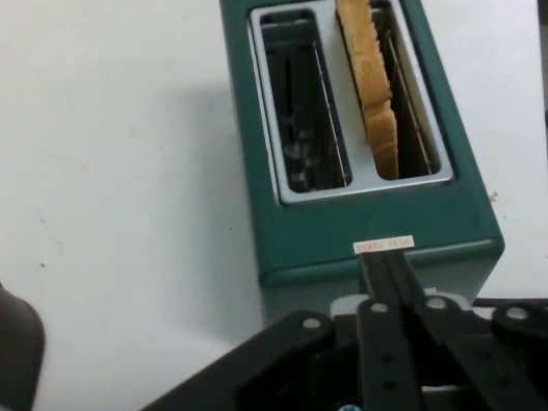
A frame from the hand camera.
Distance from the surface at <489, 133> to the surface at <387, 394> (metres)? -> 0.461
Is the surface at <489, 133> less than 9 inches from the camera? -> no
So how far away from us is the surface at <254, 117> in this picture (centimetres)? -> 35.5
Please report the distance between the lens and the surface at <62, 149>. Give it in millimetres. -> 539
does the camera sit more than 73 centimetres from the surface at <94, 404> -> no
